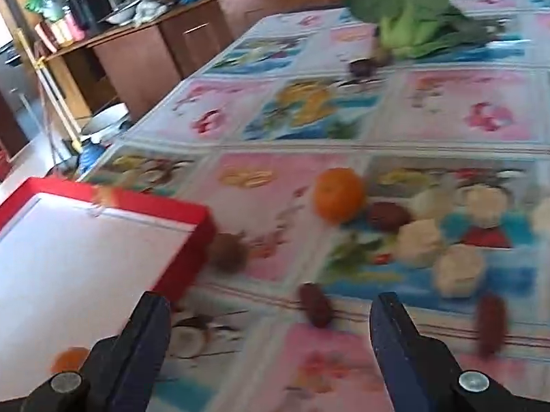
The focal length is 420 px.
**How wide does the orange at (341, 188) measure in centimetres? Round it.**
~3 centimetres

**I need to know which of the orange at (341, 188) and the dark small fruit at (314, 302) is farther from the camera.**
The orange

